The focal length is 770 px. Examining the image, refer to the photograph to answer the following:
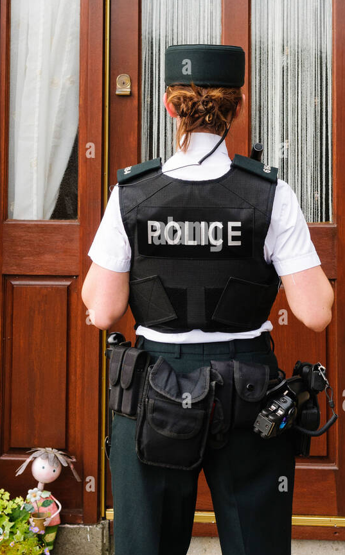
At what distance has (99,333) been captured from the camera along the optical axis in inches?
140

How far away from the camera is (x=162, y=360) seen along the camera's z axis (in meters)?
2.14

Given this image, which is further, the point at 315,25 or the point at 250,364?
the point at 315,25

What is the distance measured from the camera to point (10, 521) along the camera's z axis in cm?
320

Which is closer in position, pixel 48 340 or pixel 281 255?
pixel 281 255

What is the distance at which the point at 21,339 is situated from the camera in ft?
11.8

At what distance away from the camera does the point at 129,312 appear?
3563mm

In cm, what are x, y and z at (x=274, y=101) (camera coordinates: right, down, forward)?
(47, -81, 354)

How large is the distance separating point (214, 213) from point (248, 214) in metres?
0.09

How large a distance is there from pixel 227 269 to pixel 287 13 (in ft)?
6.16

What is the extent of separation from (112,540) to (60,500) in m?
0.30

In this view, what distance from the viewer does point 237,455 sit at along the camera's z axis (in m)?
2.12

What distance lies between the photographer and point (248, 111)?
353 centimetres

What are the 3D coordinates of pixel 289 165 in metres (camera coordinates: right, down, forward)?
(0.54, -0.52, 3.55)

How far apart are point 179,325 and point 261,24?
194cm

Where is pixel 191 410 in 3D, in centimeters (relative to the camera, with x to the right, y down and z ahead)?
(5, 35, 205)

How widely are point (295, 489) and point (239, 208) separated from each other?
6.07 feet

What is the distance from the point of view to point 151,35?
11.7 ft

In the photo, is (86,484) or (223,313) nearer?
(223,313)

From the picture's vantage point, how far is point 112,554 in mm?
3556

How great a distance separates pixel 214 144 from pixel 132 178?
0.25 meters
